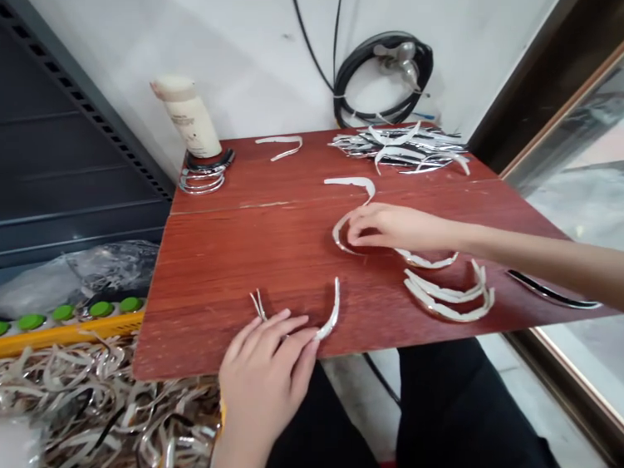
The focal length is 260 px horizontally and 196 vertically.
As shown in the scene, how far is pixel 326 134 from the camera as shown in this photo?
0.585 metres

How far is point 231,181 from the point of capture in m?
0.478

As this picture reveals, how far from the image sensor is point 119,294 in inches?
28.58

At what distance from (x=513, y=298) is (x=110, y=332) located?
747mm

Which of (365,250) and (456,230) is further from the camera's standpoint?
(365,250)

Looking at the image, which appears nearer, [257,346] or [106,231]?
[257,346]

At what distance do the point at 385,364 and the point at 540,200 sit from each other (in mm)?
1101

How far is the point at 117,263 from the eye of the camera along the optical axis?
750mm

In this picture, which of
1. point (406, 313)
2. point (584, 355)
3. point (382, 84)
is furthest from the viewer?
point (584, 355)

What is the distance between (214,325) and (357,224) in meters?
0.233

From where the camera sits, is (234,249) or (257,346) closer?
(257,346)

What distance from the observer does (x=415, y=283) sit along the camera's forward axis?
1.087 feet

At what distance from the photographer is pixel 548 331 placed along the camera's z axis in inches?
30.08

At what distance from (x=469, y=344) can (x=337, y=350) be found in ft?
0.923

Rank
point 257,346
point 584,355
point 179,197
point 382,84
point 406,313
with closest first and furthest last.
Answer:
point 257,346, point 406,313, point 179,197, point 382,84, point 584,355

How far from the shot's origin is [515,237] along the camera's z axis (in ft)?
0.827

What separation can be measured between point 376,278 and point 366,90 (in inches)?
20.67

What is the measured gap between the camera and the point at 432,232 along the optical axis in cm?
27.9

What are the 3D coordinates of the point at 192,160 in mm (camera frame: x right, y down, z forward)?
(-247, -203, 517)

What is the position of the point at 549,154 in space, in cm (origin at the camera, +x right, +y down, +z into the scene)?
(55.3, -25.1, 62.1)

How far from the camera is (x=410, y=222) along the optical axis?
28.9 cm

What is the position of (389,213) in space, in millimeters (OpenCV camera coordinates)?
(89, -33, 307)

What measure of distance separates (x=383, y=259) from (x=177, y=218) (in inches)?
13.02
